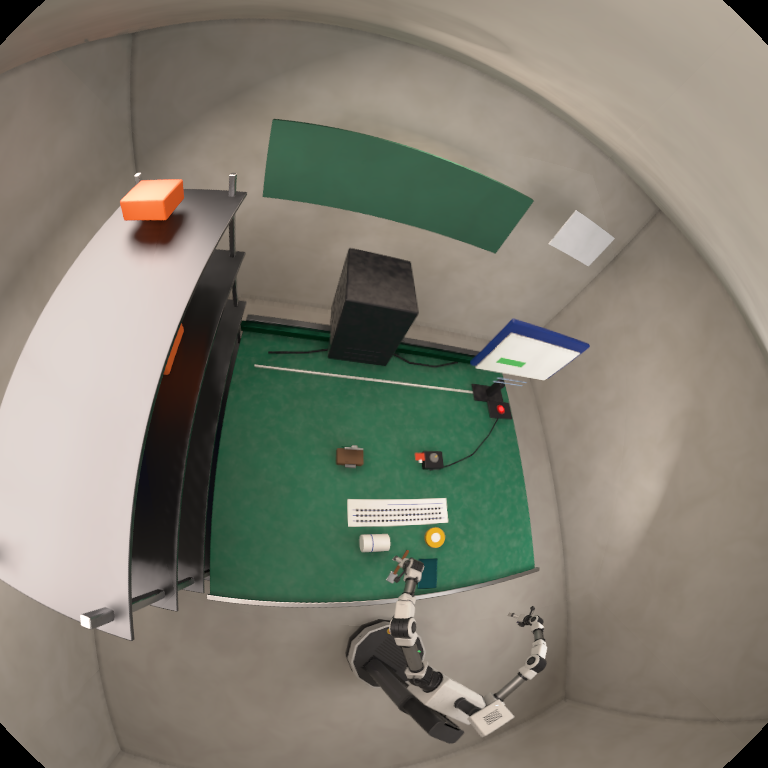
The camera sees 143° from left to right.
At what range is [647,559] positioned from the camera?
5.549 ft

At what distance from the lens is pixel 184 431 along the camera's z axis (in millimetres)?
947

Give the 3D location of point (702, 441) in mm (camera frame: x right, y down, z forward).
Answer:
(2520, 455, 1474)

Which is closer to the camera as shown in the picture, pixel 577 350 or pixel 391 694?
pixel 391 694

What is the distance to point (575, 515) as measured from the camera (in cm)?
264.8

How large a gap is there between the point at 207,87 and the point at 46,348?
1881 millimetres

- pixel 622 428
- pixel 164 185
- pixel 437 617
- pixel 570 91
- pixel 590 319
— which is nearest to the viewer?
pixel 570 91

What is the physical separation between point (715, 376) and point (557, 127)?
2238 mm

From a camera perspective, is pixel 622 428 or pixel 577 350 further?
pixel 622 428

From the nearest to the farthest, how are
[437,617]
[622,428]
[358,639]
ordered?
[358,639] < [437,617] < [622,428]

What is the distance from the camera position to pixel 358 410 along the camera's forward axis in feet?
6.076

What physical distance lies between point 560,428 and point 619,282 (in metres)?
1.747

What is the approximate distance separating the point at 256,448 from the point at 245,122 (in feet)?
6.950

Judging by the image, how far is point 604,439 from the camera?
8.185 ft

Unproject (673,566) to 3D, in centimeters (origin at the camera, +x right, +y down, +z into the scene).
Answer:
(240.9, 151.9, 141.8)

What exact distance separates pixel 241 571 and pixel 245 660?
1167 millimetres

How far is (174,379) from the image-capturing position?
40.02 inches

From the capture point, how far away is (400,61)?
1.125 metres

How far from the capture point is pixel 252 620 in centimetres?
164.1

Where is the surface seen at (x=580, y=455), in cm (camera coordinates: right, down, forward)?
(208.7, 76.0, 276.1)

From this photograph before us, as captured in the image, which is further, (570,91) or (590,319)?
(590,319)

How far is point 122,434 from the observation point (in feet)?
1.833

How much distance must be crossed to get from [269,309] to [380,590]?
2688 millimetres
